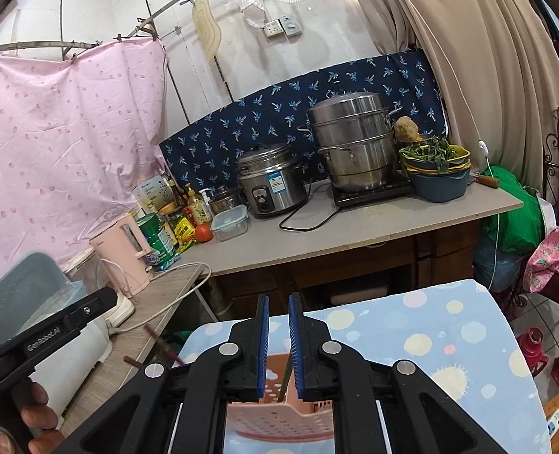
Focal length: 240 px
More than 60 cm between the camera and the spot at (x=360, y=204)?
1: Yes
2: No
1
More than 200 cm between the camera and the spot at (x=325, y=62)?
1: Yes
2: No
2
More than 160 cm between the camera and the spot at (x=283, y=264)?
1: No
2: Yes
1
More than 230 cm between the camera and the spot at (x=216, y=191)?
1: No
2: Yes
1
